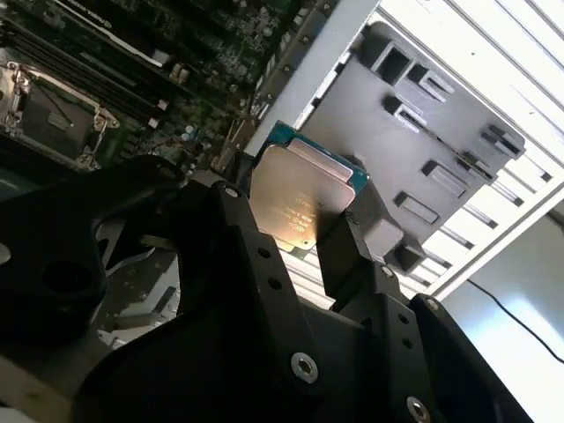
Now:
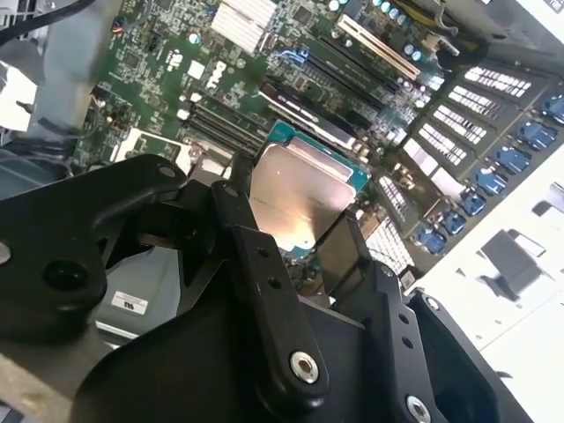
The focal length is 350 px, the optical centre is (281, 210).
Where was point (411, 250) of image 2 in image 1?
hidden
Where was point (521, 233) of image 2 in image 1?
[412, 197]
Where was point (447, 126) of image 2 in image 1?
[281, 49]
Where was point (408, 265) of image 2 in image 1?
hidden
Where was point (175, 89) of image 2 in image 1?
out of view
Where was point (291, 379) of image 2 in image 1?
on the gripper
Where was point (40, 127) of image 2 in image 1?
out of view
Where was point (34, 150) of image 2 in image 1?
out of view
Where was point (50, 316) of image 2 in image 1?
on the gripper
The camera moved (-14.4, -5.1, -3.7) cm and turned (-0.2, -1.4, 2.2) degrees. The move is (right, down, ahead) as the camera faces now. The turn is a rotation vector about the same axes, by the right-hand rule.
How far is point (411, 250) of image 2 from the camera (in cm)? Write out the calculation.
Match in image 1: hidden, so can't triangulate
Depth by eye ≈ 29.8 cm
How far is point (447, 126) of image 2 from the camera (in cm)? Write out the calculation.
Match in image 1: (281, 49)
Lens distortion: small
With the camera's turn undone = (281, 49) rotated by (0.2, 1.4, -2.2) degrees = (283, 47)
Shift in x = 283 − 447 = -164 px
Pixels from centre = 283 − 281 = 2 px
Depth = (focal length × move right − pixels from centre × move ahead) / shift = (350 × (-14.4) − 2 × (-3.7)) / (-164) = (-5040 − (-7.4)) / (-164) = -5032.6 / (-164) = 30.7 cm
